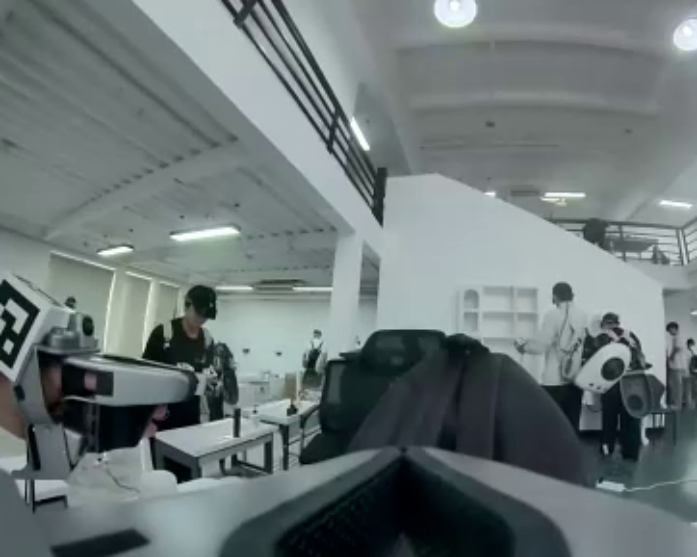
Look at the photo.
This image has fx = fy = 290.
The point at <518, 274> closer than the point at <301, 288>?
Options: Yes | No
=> Yes
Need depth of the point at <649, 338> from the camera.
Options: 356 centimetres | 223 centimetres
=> 223 centimetres
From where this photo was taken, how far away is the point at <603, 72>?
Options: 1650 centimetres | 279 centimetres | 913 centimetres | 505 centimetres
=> 279 centimetres
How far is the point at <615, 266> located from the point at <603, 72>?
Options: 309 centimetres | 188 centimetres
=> 309 centimetres
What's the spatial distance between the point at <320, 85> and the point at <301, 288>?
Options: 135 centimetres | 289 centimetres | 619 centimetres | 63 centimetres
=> 289 centimetres
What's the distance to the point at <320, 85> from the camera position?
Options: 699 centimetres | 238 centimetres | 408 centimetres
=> 238 centimetres
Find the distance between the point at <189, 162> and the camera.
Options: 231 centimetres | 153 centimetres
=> 231 centimetres
